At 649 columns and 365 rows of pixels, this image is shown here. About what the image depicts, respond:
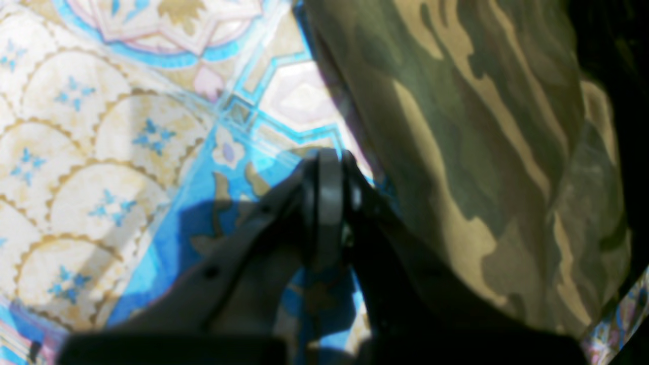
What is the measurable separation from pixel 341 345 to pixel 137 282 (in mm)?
86

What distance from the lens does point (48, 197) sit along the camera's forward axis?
9.2 centimetres

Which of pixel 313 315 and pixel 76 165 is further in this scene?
pixel 313 315

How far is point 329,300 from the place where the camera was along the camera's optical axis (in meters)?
0.120

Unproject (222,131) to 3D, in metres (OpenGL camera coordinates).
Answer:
(-0.043, 0.022, -0.110)

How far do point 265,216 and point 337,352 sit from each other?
0.257ft

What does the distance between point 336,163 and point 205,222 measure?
0.056 metres

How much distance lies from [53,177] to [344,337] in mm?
126

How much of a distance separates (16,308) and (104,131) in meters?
0.065

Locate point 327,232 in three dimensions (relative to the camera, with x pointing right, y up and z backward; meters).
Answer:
(-0.001, -0.016, -0.093)

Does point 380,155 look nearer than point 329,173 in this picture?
No

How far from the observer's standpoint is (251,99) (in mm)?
114

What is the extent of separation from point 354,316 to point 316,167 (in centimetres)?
7.1

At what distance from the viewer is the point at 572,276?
5.67 inches

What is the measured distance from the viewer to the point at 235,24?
11.2 cm

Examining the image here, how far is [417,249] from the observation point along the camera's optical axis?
7.2cm

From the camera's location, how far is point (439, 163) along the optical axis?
10.5cm

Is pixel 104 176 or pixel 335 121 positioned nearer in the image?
pixel 104 176

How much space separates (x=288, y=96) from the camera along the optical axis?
119 millimetres

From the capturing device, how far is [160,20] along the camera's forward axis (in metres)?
0.103

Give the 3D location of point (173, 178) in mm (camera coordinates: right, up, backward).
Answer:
(-59, 3, -103)
